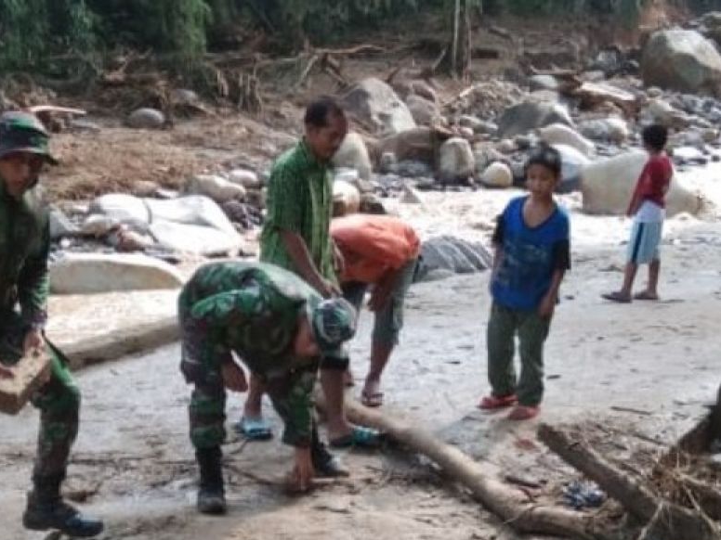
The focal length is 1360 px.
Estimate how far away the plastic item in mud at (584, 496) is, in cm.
538.3
